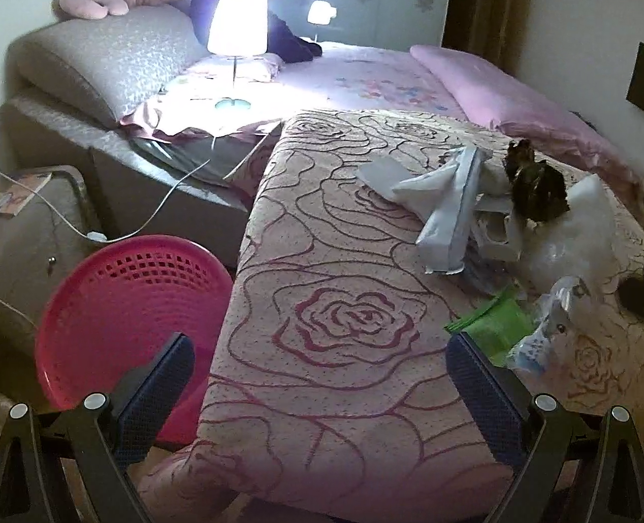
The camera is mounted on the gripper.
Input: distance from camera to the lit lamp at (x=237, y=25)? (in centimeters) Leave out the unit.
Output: 62.1
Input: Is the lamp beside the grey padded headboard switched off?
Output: No, it is lit
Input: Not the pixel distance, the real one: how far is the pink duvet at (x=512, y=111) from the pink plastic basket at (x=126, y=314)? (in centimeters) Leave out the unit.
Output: 103.4
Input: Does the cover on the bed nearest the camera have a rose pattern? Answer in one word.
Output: Yes
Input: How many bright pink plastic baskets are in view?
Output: One
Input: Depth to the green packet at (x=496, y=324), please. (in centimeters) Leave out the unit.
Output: 16.0
